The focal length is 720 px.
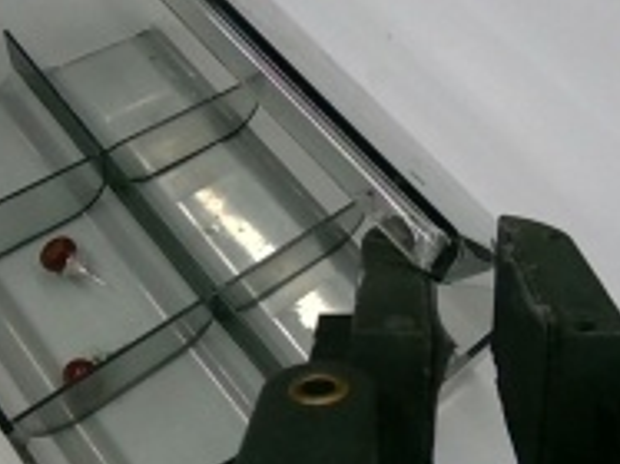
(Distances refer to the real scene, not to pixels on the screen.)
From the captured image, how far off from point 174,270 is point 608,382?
18.0cm

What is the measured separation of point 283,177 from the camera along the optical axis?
259 millimetres

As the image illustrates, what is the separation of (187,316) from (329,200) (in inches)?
2.96

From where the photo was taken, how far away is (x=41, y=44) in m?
0.263

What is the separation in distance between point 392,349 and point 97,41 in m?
0.233

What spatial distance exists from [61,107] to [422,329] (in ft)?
0.638

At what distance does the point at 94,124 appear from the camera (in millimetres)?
262

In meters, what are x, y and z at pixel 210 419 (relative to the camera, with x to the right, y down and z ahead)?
(-0.028, 0.054, 0.213)

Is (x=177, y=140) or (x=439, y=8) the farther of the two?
(x=439, y=8)

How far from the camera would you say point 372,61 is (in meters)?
0.296

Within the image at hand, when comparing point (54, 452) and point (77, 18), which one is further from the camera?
point (77, 18)

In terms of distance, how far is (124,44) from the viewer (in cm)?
28.3

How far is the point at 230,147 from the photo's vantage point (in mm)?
264

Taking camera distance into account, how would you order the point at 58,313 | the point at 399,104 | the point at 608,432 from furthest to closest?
the point at 399,104 → the point at 58,313 → the point at 608,432

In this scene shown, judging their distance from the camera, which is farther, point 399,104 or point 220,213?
point 399,104

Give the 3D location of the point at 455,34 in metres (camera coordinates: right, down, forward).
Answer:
(0.064, -0.086, 0.310)

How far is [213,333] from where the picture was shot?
8.89 inches

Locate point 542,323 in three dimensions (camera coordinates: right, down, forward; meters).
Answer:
(0.026, 0.010, 0.077)

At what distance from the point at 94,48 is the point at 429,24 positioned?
137mm

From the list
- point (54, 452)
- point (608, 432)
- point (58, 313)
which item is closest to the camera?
point (608, 432)

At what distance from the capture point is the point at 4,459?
0.205 meters

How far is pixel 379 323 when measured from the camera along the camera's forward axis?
0.262 ft
